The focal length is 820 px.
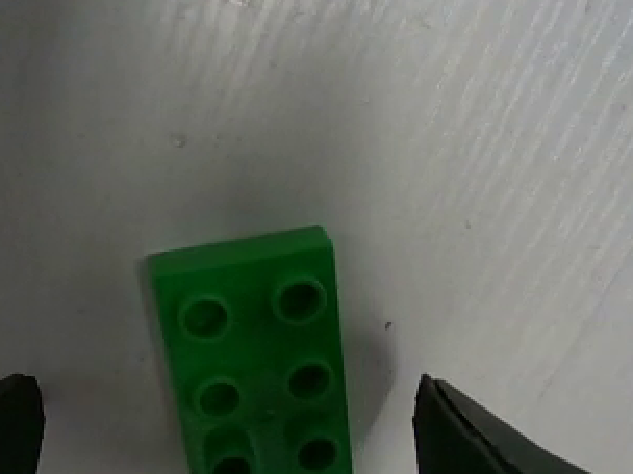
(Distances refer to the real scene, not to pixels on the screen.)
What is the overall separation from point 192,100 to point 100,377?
0.05 m

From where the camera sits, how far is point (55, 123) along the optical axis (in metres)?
0.13

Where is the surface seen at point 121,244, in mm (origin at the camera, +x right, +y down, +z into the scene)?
(-34, 1, 140)

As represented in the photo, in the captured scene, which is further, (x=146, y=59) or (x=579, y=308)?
(x=579, y=308)

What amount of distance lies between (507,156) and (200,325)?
0.205 feet

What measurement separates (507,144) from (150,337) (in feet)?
0.24

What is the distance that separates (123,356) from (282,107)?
5.4 cm

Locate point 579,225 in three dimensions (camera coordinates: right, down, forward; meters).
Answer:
(0.050, -0.002, 0.159)

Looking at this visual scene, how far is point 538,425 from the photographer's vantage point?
0.577 ft

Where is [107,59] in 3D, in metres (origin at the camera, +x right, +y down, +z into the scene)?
(-0.033, -0.028, 0.128)

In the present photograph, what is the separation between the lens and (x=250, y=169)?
0.460ft

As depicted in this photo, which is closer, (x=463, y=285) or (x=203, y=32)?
(x=203, y=32)

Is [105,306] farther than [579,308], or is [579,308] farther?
[579,308]

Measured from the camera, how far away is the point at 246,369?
14.3 centimetres

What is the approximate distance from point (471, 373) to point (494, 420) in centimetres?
4.8

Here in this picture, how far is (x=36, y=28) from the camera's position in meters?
0.12

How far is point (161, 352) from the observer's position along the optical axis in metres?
0.15

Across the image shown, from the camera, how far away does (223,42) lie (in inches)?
5.18

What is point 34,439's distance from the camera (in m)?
0.14

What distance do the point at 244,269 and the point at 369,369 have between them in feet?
0.13

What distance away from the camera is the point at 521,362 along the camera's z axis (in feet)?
0.55
